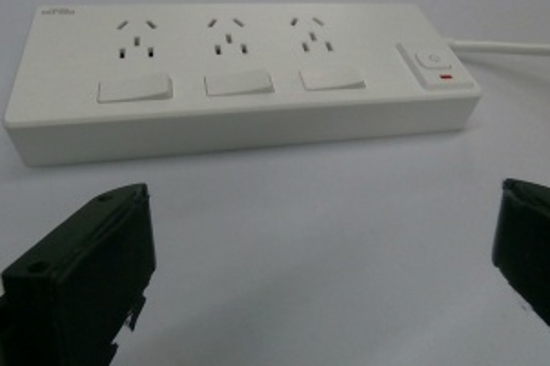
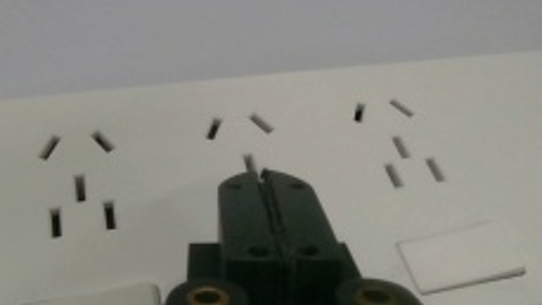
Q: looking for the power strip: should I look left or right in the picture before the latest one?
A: left
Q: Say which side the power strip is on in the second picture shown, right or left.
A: right
